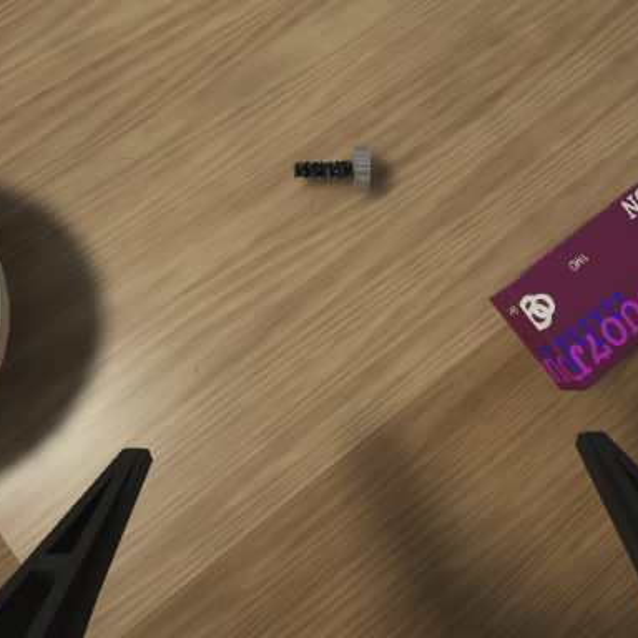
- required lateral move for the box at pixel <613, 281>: right
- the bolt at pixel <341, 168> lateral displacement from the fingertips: left 6 mm
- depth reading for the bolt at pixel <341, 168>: 211 mm
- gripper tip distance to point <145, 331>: 131 mm
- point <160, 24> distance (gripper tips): 220 mm
